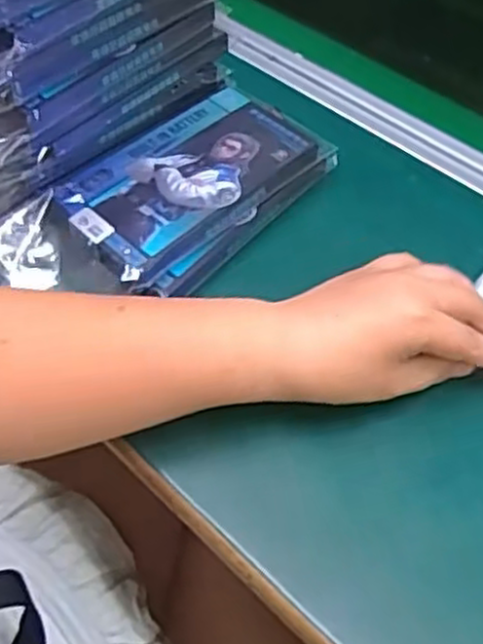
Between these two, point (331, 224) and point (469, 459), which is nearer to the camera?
point (469, 459)

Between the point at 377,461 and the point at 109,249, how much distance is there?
19.4cm

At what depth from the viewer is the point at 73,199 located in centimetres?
46.4

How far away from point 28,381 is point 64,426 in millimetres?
31

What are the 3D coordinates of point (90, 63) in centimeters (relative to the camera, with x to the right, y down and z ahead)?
(-9.4, -15.9, 43.1)

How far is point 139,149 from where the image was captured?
1.626ft

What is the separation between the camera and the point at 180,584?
61.4cm

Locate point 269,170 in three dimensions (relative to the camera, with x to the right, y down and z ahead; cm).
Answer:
(1.9, -10.5, 48.6)

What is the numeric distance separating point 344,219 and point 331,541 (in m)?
0.213

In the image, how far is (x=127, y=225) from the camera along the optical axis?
453mm

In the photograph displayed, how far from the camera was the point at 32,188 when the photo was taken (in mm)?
470

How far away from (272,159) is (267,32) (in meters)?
0.243

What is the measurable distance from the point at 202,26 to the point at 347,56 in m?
0.190

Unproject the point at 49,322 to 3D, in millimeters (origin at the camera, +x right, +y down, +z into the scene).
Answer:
(-91, -3, 366)

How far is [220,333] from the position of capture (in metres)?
0.383

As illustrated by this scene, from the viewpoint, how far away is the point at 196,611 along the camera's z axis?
610 mm

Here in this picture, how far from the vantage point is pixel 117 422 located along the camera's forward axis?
1.273 feet

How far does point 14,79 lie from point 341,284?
21.5 cm

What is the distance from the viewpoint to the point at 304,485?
40.6 centimetres
